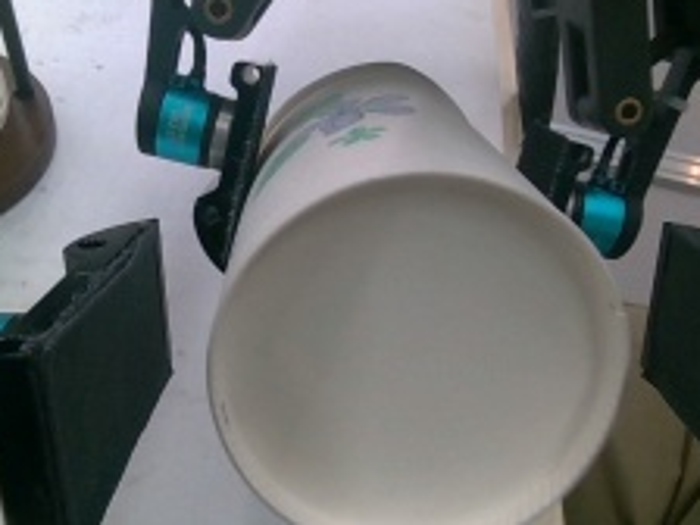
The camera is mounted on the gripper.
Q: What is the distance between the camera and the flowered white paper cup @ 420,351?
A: 8.2 cm.
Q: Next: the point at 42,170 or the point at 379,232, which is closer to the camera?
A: The point at 379,232.
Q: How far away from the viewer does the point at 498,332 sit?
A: 8.1 cm.
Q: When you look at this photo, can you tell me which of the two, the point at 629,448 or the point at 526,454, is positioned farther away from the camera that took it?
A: The point at 629,448.
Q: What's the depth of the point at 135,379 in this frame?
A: 9.0 cm.
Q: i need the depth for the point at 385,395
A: 8.3 cm.
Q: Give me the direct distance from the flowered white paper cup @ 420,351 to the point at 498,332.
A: 1.0 cm.
